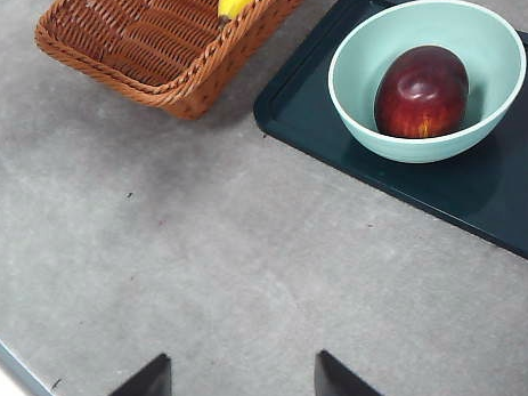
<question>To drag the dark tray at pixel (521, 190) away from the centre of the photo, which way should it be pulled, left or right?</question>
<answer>Right.</answer>
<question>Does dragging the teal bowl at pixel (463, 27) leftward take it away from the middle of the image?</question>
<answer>No.</answer>
